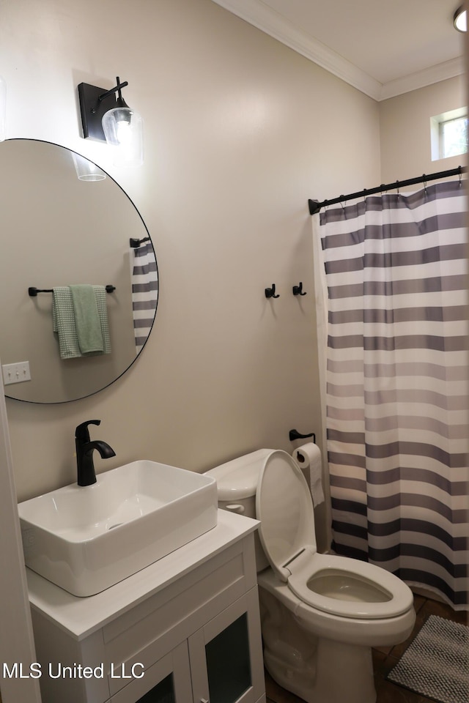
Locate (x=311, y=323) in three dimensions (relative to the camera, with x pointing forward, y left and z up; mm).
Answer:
(2580, -419, 153)

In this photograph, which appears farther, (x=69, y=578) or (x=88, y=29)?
(x=88, y=29)

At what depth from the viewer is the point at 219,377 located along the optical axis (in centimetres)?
204

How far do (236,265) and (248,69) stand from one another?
90cm

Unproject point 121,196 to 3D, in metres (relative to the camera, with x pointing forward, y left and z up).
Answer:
(1.63, 0.39, 0.53)

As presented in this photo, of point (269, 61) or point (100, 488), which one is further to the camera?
point (269, 61)

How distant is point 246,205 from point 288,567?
154 cm

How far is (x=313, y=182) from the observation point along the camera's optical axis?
254 centimetres

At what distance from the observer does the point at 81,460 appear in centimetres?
147

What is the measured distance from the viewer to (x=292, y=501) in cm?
195

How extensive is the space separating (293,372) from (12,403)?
143 cm

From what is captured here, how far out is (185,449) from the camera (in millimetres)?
1890

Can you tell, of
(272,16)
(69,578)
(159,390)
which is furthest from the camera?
(272,16)

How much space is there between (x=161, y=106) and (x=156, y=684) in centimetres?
187

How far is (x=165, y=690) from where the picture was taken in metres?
1.26

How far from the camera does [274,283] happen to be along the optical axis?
2.31 metres

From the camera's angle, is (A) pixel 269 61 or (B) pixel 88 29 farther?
(A) pixel 269 61

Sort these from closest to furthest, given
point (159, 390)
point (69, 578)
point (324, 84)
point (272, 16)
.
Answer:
point (69, 578), point (159, 390), point (272, 16), point (324, 84)

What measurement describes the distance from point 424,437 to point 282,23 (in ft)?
6.79

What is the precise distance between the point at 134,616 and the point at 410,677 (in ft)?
4.35

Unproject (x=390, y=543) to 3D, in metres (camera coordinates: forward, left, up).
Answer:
(2.33, -0.76, -0.94)

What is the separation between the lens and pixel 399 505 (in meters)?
2.35

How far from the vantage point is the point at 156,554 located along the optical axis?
1309 mm
